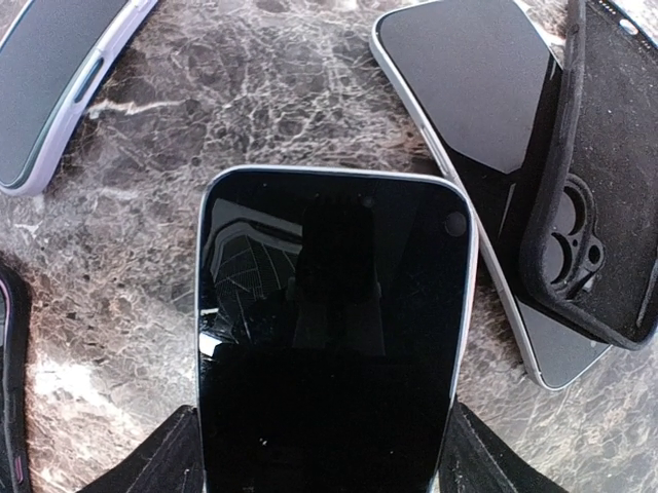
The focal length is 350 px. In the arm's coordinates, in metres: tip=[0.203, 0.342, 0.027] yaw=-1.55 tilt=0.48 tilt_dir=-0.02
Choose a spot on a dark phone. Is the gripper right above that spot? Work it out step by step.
Dark phone: at (14, 297)
Where the gripper would land: (320, 425)
Error right in the picture: about -0.118 m
Error up in the picture: about 0.033 m
Picture right, in the arm's axes = (cos(yaw), sin(yaw)) = (cos(-1.55), sin(-1.55)) = (0.021, -1.000)
Picture up, in the arm's axes = (-sin(yaw), cos(yaw)) = (1.000, 0.021)
Move = error right * picture right + error up * picture up = -0.118 * (0.021, -1.000) + 0.033 * (1.000, 0.021) = (0.031, 0.119) m
New position = tip + move = (0.203, 0.342) + (0.031, 0.119) = (0.234, 0.461) m
Distance to move = sqrt(0.031^2 + 0.119^2) = 0.123 m
Lined up (within 0.02 m)? 0.123 >= 0.02, so no
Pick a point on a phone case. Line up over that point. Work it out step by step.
Phone case: at (588, 262)
Where the gripper would land: (320, 425)
Error right in the picture: about 0.091 m
Error up in the picture: about 0.046 m
Picture right, in the arm's axes = (cos(yaw), sin(yaw)) = (cos(-1.55), sin(-1.55)) = (0.021, -1.000)
Picture up, in the arm's axes = (-sin(yaw), cos(yaw)) = (1.000, 0.021)
Move = error right * picture right + error up * picture up = 0.091 * (0.021, -1.000) + 0.046 * (1.000, 0.021) = (0.048, -0.090) m
New position = tip + move = (0.203, 0.342) + (0.048, -0.090) = (0.251, 0.252) m
Distance to move = sqrt(0.048^2 + (-0.090)^2) = 0.102 m
Lined up to begin with (within 0.02 m)? 0.102 >= 0.02, so no
